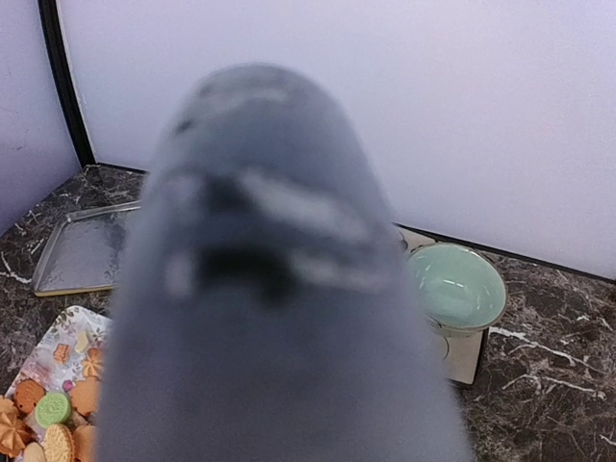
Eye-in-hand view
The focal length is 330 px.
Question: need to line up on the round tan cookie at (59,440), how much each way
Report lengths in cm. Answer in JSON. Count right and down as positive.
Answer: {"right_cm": -21.7, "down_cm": 16.9}

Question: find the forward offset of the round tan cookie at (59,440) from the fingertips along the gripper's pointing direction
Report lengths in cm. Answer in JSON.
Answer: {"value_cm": 3.7}

